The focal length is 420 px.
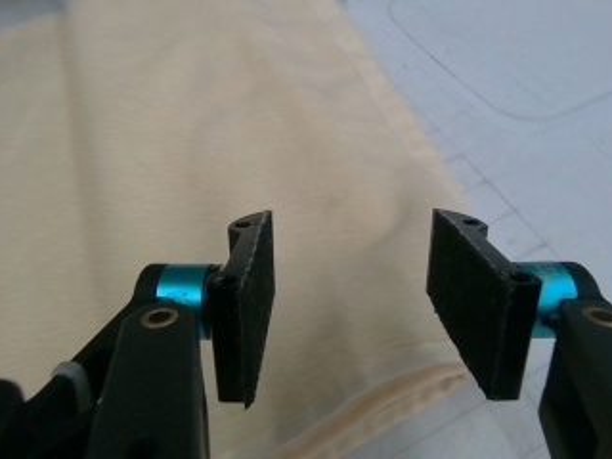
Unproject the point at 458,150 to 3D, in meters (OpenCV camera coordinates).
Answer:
(0.077, -0.040, 0.211)

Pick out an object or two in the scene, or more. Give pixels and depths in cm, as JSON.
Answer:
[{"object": "towel", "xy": [144, 163], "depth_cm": 22.6}]

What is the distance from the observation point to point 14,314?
183mm

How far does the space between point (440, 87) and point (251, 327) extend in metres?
0.200

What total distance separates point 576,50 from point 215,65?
0.718ft

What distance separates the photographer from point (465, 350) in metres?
0.091

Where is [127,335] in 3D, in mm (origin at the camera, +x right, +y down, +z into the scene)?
(-28, 17, 65)

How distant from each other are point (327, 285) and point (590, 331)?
0.114 meters

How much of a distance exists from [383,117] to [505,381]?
171 millimetres

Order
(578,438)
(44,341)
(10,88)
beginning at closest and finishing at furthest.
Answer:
1. (578,438)
2. (44,341)
3. (10,88)

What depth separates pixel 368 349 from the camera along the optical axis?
15.6 cm

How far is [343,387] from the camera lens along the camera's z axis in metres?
0.149

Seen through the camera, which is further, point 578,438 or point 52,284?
point 52,284

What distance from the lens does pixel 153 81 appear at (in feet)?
0.865

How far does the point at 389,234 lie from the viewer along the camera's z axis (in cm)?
18.3

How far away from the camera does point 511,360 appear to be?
77 mm

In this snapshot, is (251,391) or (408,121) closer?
(251,391)

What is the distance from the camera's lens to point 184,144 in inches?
9.05
